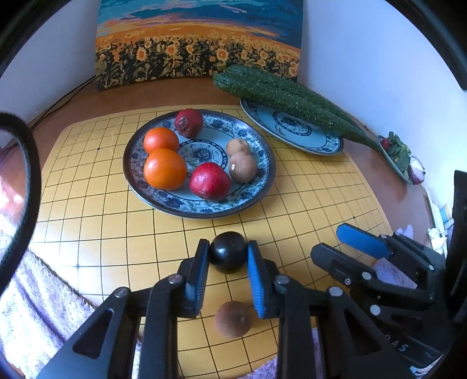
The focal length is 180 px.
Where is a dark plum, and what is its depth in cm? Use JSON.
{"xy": [228, 252], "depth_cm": 10.5}
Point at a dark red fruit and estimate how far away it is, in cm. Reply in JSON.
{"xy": [189, 122], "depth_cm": 16.5}
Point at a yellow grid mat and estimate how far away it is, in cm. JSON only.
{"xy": [96, 210], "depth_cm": 12.8}
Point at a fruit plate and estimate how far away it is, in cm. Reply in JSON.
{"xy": [264, 187], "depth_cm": 15.3}
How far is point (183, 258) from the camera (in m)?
0.12
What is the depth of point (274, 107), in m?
0.22
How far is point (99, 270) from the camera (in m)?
0.10
